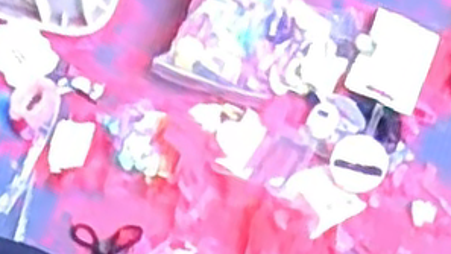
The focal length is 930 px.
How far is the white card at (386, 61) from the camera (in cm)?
90.8
